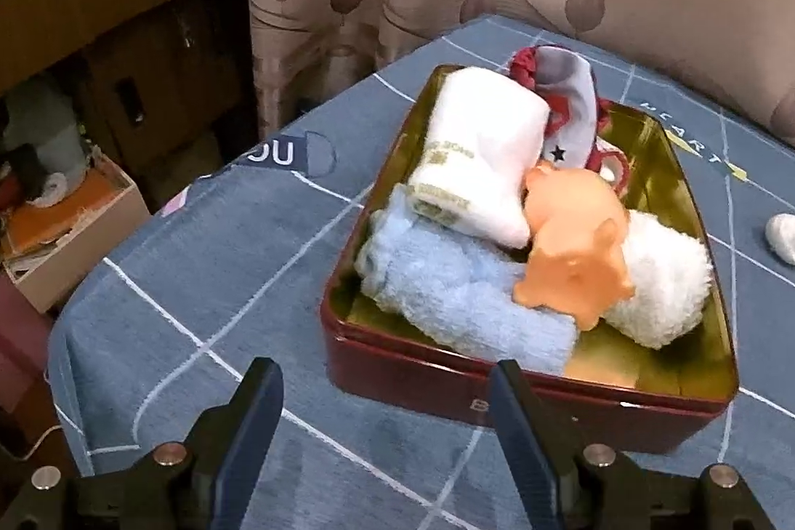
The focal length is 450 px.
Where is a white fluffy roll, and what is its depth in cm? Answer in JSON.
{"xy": [663, 286], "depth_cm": 18.4}
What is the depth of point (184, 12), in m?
0.622
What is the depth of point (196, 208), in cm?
25.3
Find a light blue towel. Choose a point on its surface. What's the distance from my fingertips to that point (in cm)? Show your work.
Where the fingertips would meet: at (383, 361), depth ≈ 13.1 cm
Light blue towel: at (449, 288), depth ≈ 18.5 cm
Ahead = object depth - fingertip depth = 18.5 - 13.1 = 5.4 cm
Right of the fingertips ≈ 2.8 cm
Down from the fingertips ≈ -1.7 cm
Distance = √(ahead² + right² + down²) = √(5.4² + 2.8² + (-1.7)²) = 6.3 cm
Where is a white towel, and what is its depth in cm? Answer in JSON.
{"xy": [487, 155], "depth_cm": 19.5}
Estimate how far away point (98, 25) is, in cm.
48.4
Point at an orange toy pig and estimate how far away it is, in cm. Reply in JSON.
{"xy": [572, 254], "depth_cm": 16.4}
